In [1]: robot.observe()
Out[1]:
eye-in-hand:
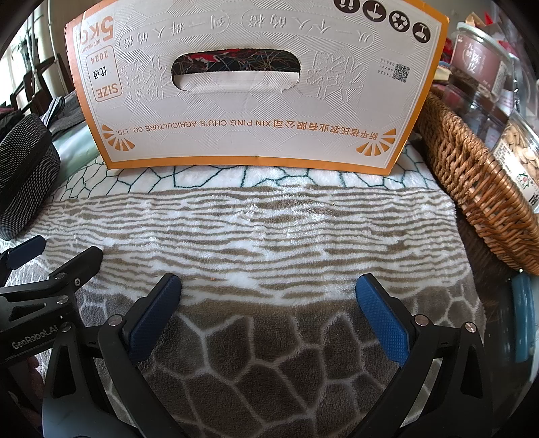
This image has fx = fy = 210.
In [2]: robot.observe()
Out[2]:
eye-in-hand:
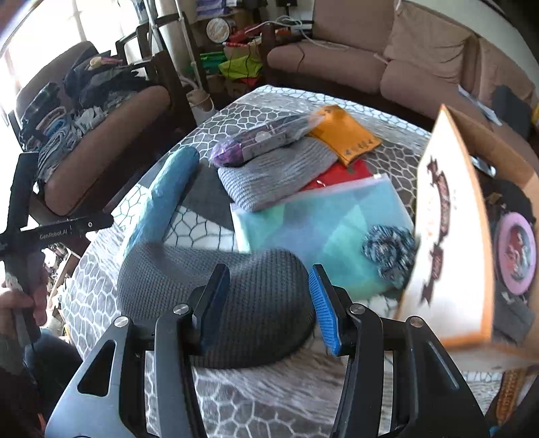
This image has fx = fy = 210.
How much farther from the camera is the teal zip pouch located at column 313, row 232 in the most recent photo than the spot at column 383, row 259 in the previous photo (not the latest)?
14.7 centimetres
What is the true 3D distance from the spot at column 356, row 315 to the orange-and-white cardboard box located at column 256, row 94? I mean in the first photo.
14.3 centimetres
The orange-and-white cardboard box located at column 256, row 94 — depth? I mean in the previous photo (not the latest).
11.4 centimetres
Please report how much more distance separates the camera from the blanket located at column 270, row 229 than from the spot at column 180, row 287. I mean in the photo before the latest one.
2.6 centimetres
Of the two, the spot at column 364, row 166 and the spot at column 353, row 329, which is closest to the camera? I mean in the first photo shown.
The spot at column 353, row 329
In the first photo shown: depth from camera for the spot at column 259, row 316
9.9 centimetres
